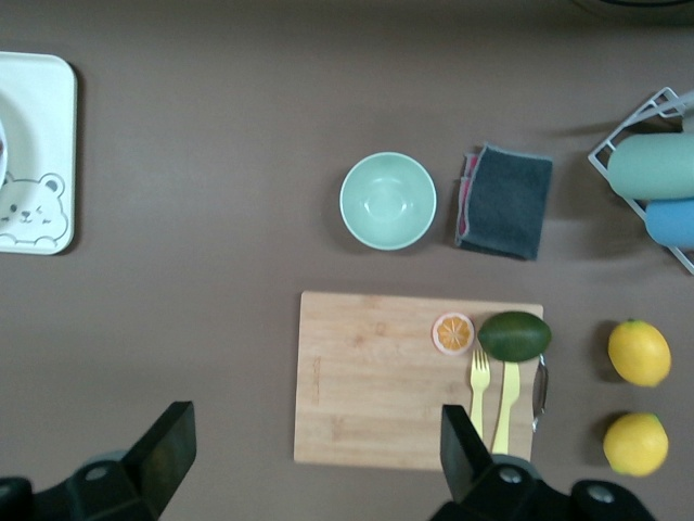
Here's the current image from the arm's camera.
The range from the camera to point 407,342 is 57.0 centimetres.
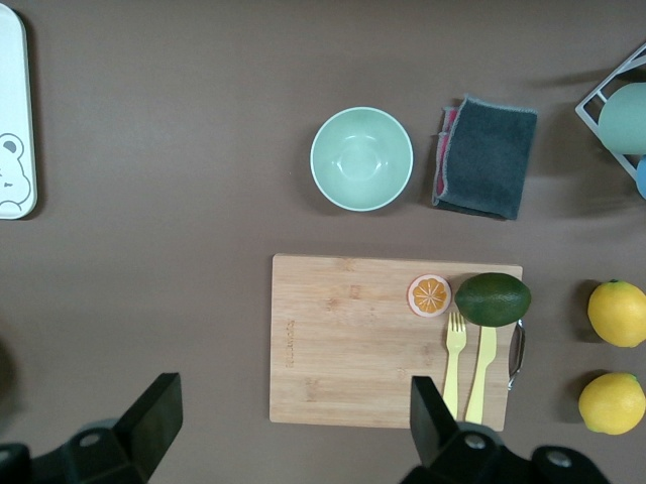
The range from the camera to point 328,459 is 56.2 centimetres.
